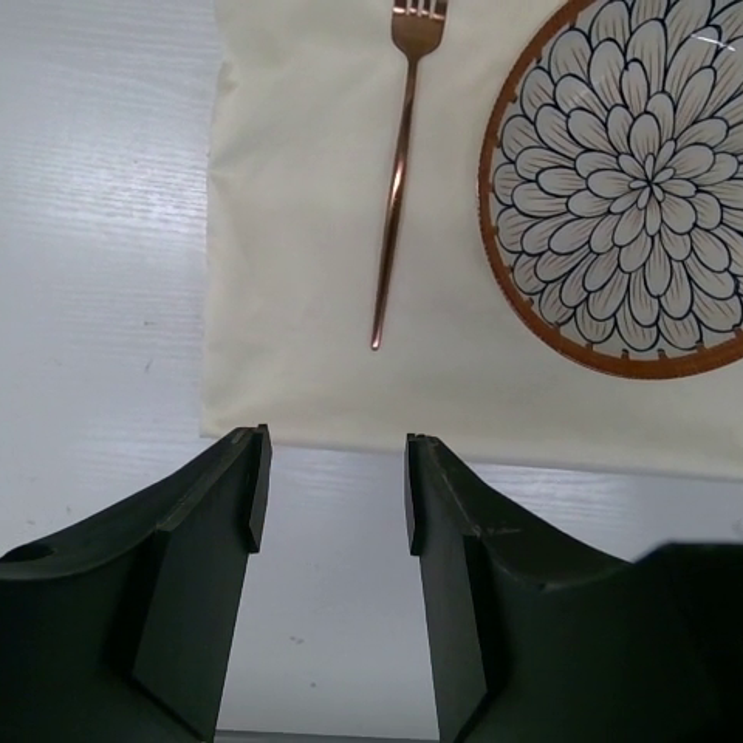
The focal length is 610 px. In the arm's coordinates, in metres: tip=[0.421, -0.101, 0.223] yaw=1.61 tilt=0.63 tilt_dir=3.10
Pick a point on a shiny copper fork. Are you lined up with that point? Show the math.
Shiny copper fork: pixel (417, 22)
Where the gripper would land if lowered vertically: (327, 317)
Gap right in the picture ~ 0.045 m
Gap up in the picture ~ 0.150 m
Picture right, in the arm's axes = (cos(yaw), sin(yaw)) = (cos(1.61), sin(1.61)) = (-0.039, 0.999)
Picture up, in the arm's axes = (-sin(yaw), cos(yaw)) = (-0.999, -0.039)
Move = gap right * picture right + gap up * picture up = 0.045 * (-0.039, 0.999) + 0.150 * (-0.999, -0.039) = (-0.152, 0.039) m
New position = tip + move = (0.421, -0.101) + (-0.152, 0.039) = (0.269, -0.062) m
Distance to move = sqrt((-0.152)**2 + 0.039**2) = 0.157 m
Lined up (within 0.02 m)? 0.157 >= 0.02, so no
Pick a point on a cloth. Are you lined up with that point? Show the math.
Cloth: pixel (315, 70)
Where the gripper would land if lowered vertically: (327, 317)
Gap right in the picture ~ -0.006 m
Gap up in the picture ~ 0.128 m
Picture right, in the arm's axes = (cos(yaw), sin(yaw)) = (cos(1.61), sin(1.61)) = (-0.039, 0.999)
Picture up, in the arm's axes = (-sin(yaw), cos(yaw)) = (-0.999, -0.039)
Move = gap right * picture right + gap up * picture up = -0.006 * (-0.039, 0.999) + 0.128 * (-0.999, -0.039) = (-0.128, -0.011) m
New position = tip + move = (0.421, -0.101) + (-0.128, -0.011) = (0.293, -0.112) m
Distance to move = sqrt((-0.128)**2 + (-0.011)**2) = 0.128 m
Lined up (within 0.02 m)? 0.128 >= 0.02, so no
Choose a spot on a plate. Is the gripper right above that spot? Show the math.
Plate: pixel (664, 177)
Where the gripper would land if lowered vertically: (327, 317)
Gap right in the picture ~ 0.181 m
Gap up in the picture ~ 0.078 m
Picture right, in the arm's axes = (cos(yaw), sin(yaw)) = (cos(1.61), sin(1.61)) = (-0.039, 0.999)
Picture up, in the arm's axes = (-sin(yaw), cos(yaw)) = (-0.999, -0.039)
Move = gap right * picture right + gap up * picture up = 0.181 * (-0.039, 0.999) + 0.078 * (-0.999, -0.039) = (-0.085, 0.178) m
New position = tip + move = (0.421, -0.101) + (-0.085, 0.178) = (0.336, 0.077) m
Distance to move = sqrt((-0.085)**2 + 0.178**2) = 0.197 m
Lined up (within 0.02 m)? 0.197 >= 0.02, so no
